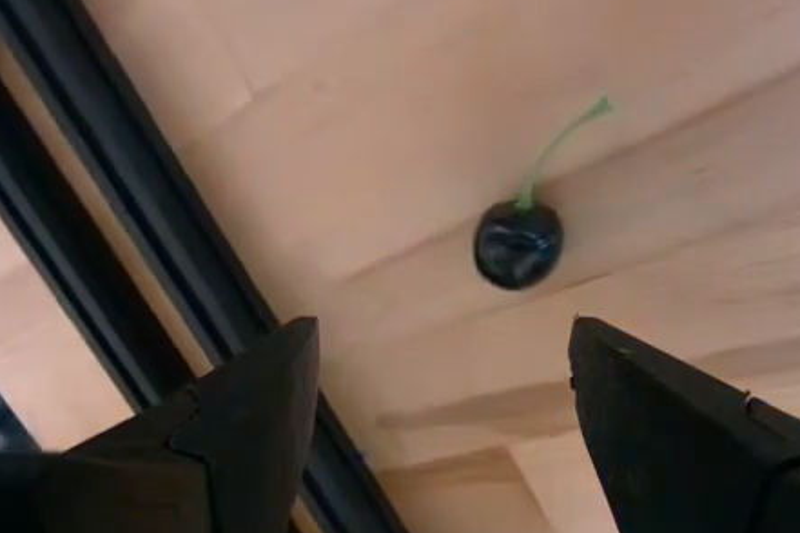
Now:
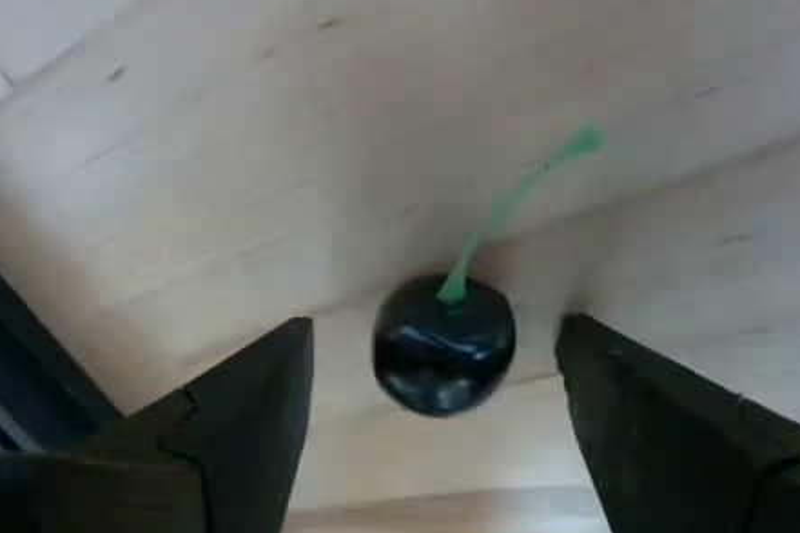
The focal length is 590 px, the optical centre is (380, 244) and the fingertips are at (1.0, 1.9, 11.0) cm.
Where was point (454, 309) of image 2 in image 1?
[525, 214]
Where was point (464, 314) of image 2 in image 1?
[531, 217]
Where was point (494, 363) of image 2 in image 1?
[550, 254]
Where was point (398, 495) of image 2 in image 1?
[483, 392]
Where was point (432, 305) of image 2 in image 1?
[512, 210]
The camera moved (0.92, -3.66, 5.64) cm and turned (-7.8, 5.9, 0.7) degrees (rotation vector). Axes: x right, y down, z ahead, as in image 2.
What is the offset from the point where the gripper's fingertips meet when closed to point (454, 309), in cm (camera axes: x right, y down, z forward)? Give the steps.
Same point in image 1: (525, 214)
Lens distortion: small
Without the rotation = (525, 214) rotated by (7.8, -5.9, -0.7) degrees = (463, 132)
Disparity in y = 132 − 309 = -177 px
Pixels from centre = 132 − 244 = -112 px
Depth = (focal length × move down − pixels from centre × move ahead) ÷ disparity = (590 × (-3.66) − (-112) × 5.64) ÷ (-177) = (-2159.4 − (-631.68)) ÷ (-177) = -1527.72 ÷ (-177) = 8.6 cm
Right of the camera = (x − centre x) × depth ÷ focal length = (454 − 380) × 8.6 ÷ 590 = 1.1 cm
Down from the camera = (y − centre y) × depth ÷ focal length = (309 − 244) × 8.6 ÷ 590 = 0.9 cm
Offset = (right, down, depth) − fingertips = (1.1, 0.9, 8.6) − (1.0, 1.9, 11.0) = (0.1, -1.0, -2.4) cm
Is that point where the fingertips would close? maybe
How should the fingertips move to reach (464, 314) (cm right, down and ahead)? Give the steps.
Same point in image 1: (531, 217)
Lens distortion: small
Without the rotation = (531, 217) rotated by (7.8, -5.9, -0.7) degrees = (469, 135)
Disparity in y = 135 − 314 = -179 px
Pixels from centre = 135 − 244 = -109 px
Depth = (focal length × move down − pixels from centre × move ahead) ÷ disparity = (590 × (-3.66) − (-109) × 5.64) ÷ (-179) = (-2159.4 − (-614.76)) ÷ (-179) = -1544.64 ÷ (-179) = 8.6 cm
Right of the camera = (x − centre x) × depth ÷ focal length = (464 − 380) × 8.6 ÷ 590 = 1.2 cm
Down from the camera = (y − centre y) × depth ÷ focal length = (314 − 244) × 8.6 ÷ 590 = 1.0 cm
Offset = (right, down, depth) − fingertips = (1.2, 1.0, 8.6) − (1.0, 1.9, 11.0) = (0.2, -0.9, -2.4) cm
Is that point where the fingertips would close? maybe
